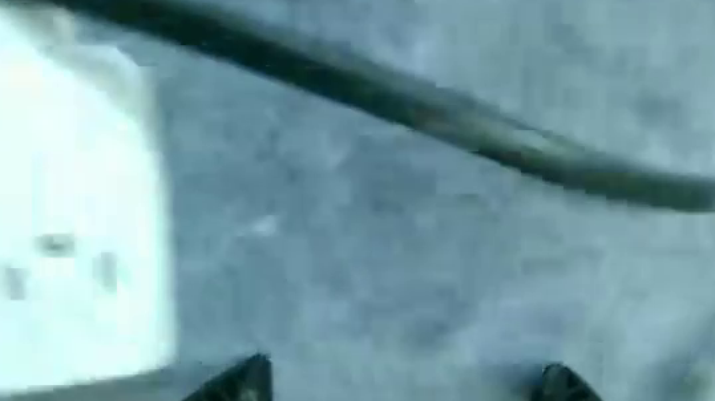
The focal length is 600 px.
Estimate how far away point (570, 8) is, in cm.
10.2
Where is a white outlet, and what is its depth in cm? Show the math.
Position in the image: (41, 211)
Edge pixels: (8, 4), (71, 385)
Span in the image = √((71 − 8)² + (385 − 4)²) = 386 px
Actual span ≈ 6.8 cm
Depth = focal length × actual span ÷ span in the image = 600 × 6.8 ÷ 386 = 10.6 cm
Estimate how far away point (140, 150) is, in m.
0.10
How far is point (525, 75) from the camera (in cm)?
10.5
